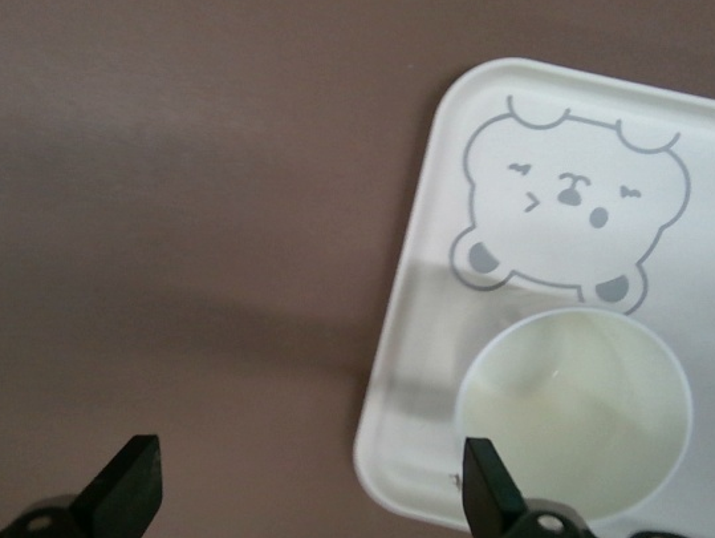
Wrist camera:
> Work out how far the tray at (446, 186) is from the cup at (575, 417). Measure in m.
0.120 metres
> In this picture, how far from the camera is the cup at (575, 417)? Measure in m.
0.234 metres
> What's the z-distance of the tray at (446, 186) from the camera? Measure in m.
0.242 metres
